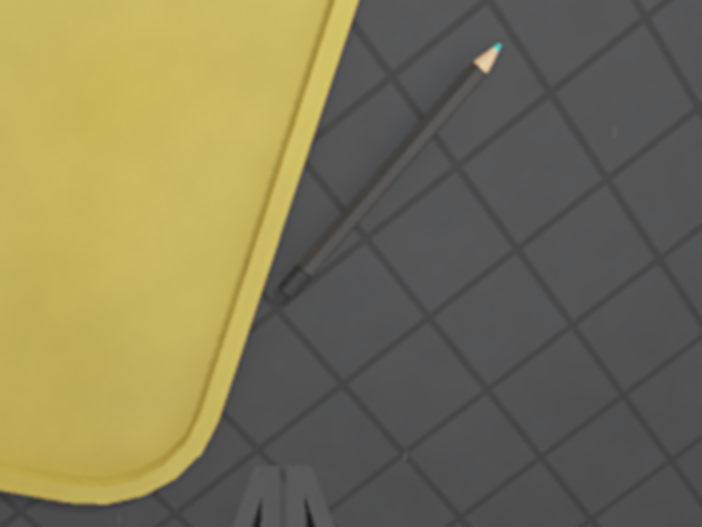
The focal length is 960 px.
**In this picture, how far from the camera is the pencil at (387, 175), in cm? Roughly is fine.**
Around 37 cm

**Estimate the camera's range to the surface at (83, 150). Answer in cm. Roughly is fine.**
Around 34 cm

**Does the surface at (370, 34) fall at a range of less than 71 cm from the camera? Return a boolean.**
True

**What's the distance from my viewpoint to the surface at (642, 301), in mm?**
Around 424 mm

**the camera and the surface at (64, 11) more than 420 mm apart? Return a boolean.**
False

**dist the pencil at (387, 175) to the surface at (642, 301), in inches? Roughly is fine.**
Around 5 in

